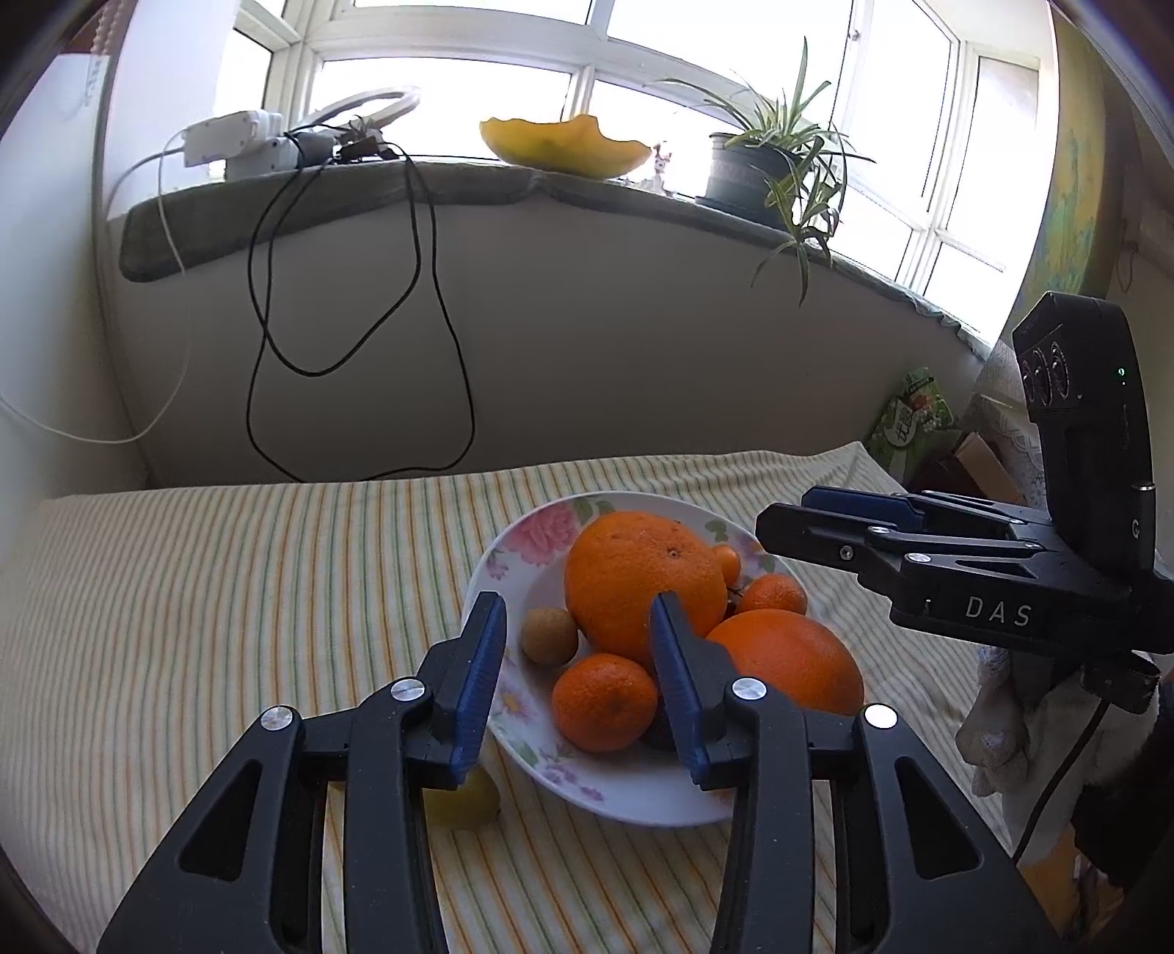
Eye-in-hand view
Say the depth of the floral plate at 639,800. Roughly is fine. Answer in a sentence.
The floral plate at 639,800 sits about 13 centimetres away.
Work out how far the yellow bowl at 566,147 is from the camera's viewpoint. Roughly is fine. Tell me briefly.
Estimated at 33 centimetres.
Where along the depth axis is the small yellow-green fruit at 463,800, counting from the camera? Roughly is fine. Answer in a sentence.
I'd estimate 12 centimetres.
Length of the straight line joining the small brown longan at 549,635 and the cloth-covered table at 221,588? Roughly is fine. Answer in a sentence.
My estimate is 18 centimetres.
